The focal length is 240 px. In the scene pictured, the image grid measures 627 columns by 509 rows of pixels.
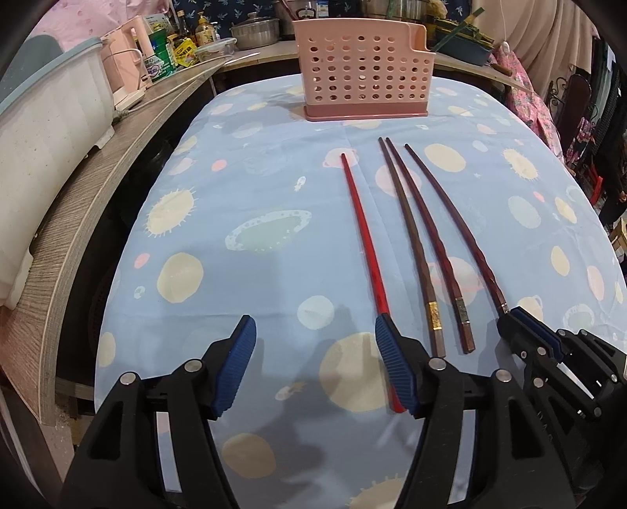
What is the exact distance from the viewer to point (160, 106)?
282 mm

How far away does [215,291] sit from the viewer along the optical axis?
6.77 inches

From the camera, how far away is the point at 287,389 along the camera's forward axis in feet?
0.433

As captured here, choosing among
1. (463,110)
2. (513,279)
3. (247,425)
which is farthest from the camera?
(463,110)

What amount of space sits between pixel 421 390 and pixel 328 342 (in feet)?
0.283

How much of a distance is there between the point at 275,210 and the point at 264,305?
0.286ft

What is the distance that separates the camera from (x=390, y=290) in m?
0.161

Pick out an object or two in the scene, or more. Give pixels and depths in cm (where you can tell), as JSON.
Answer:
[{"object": "pink perforated utensil basket", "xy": [362, 74], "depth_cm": 23.5}, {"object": "blue patterned tablecloth", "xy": [255, 204], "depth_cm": 21.6}, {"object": "wooden counter", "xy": [90, 204]}, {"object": "bright red chopstick", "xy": [362, 234], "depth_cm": 18.6}, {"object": "white tub", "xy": [42, 129]}]

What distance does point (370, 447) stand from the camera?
10.7cm

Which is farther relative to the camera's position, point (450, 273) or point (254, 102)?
point (254, 102)

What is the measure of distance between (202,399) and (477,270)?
0.645ft

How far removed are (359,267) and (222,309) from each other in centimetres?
10.5

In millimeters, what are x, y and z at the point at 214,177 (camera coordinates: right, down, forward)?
(-111, -85, 244)

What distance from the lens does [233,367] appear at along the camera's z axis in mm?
81

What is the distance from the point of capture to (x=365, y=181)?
22.0 cm

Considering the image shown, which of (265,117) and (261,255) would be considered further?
(265,117)

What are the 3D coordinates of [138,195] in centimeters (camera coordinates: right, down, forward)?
(-41.2, -13.6, 44.5)

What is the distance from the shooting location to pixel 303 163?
24.1cm
